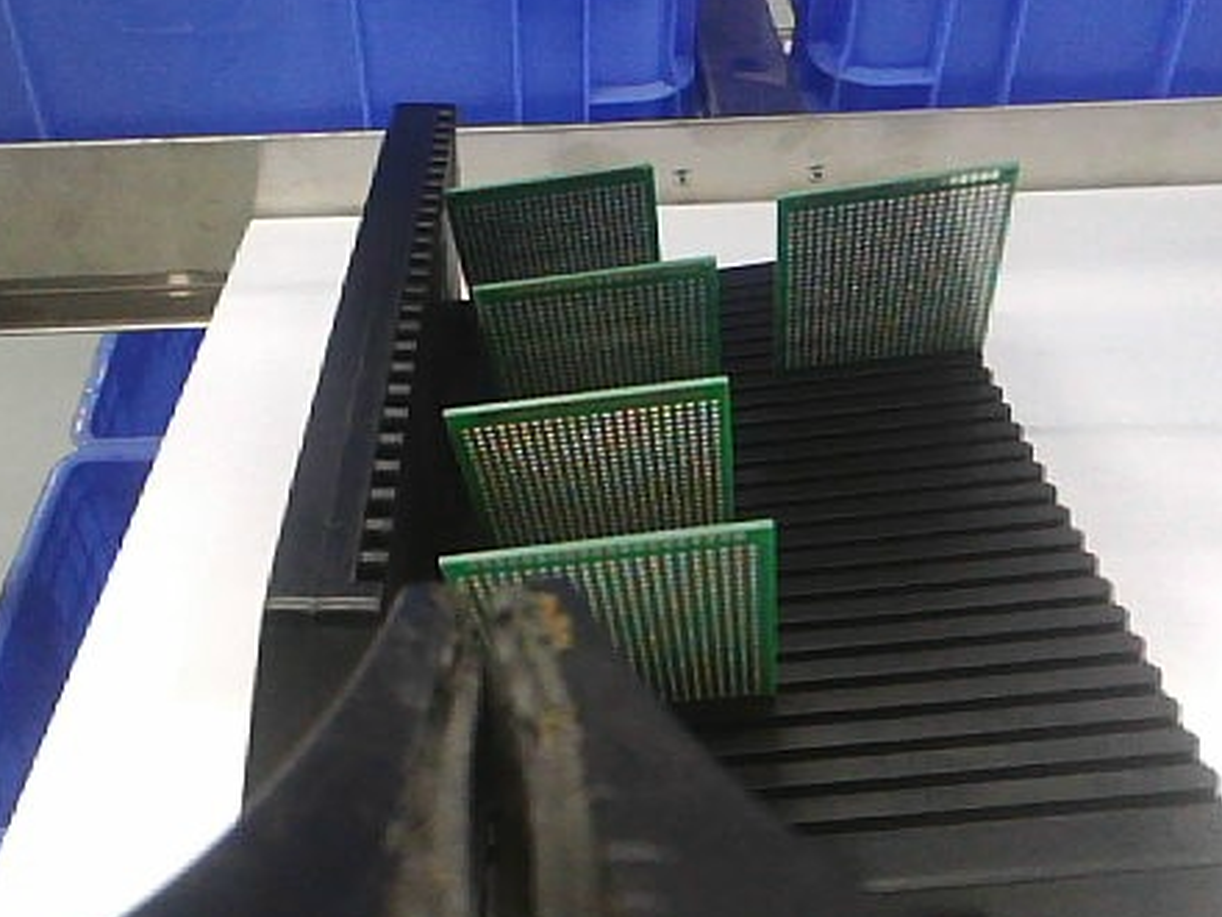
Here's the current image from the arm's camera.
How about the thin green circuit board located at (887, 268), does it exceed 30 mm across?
yes

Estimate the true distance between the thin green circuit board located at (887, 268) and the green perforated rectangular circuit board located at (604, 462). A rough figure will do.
About 125 mm apart.

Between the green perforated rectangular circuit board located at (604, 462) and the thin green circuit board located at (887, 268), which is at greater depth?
The thin green circuit board is further away.

